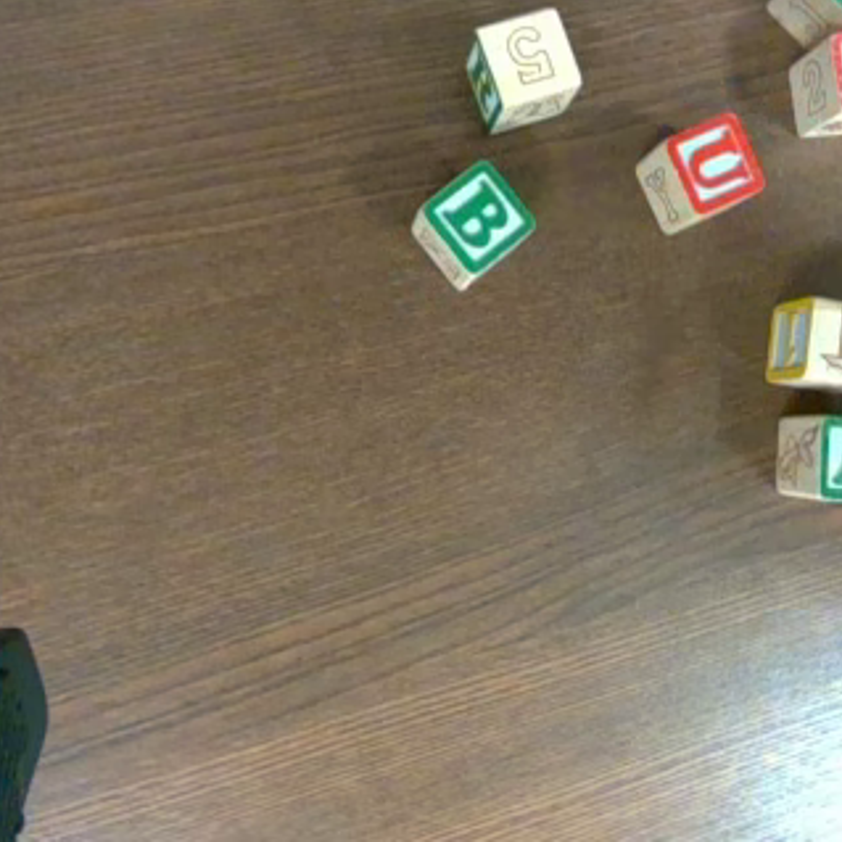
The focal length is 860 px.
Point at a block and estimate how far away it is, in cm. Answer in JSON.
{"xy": [523, 67], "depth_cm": 29.7}
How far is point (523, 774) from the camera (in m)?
0.308
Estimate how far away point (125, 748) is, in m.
0.288
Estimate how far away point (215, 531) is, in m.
0.299
